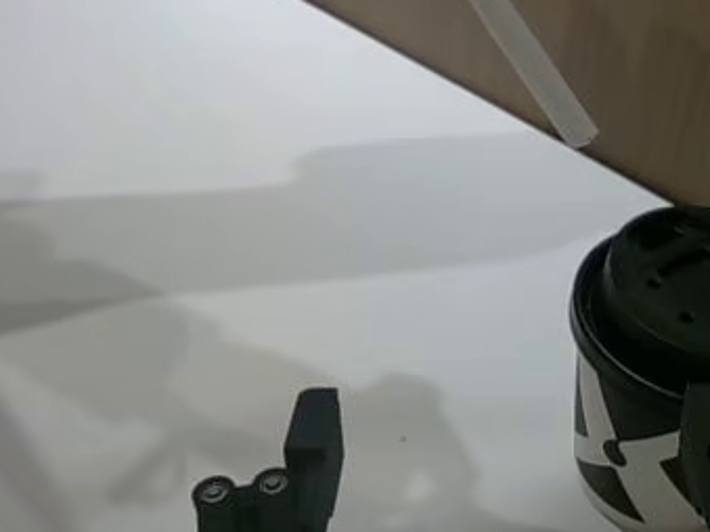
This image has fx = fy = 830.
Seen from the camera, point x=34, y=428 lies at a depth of 363 millimeters.
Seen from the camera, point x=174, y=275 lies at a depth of 429 millimeters.
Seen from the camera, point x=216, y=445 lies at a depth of 352 millimeters.
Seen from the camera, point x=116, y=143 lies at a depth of 518 millimeters.
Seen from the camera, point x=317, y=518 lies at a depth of 156 millimeters.
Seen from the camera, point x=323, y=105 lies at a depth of 548 millimeters.
